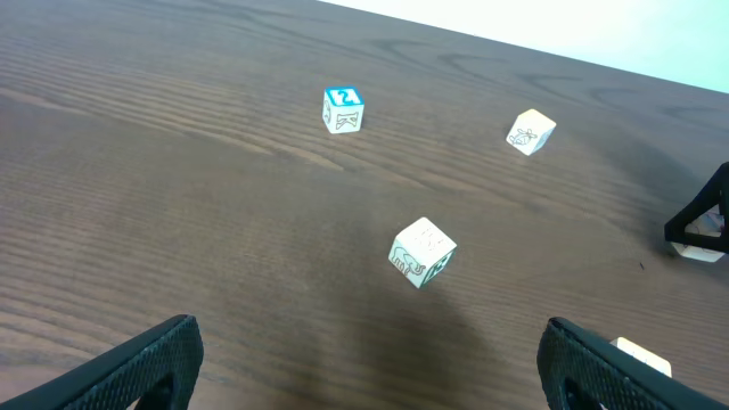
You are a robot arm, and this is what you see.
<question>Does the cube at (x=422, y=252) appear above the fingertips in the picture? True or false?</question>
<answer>True.</answer>
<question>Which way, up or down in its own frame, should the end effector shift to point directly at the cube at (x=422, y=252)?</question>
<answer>Down.</answer>
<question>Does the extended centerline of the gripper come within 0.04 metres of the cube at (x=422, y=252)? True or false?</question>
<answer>false</answer>
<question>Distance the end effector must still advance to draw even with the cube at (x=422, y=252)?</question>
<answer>0.127 metres.</answer>
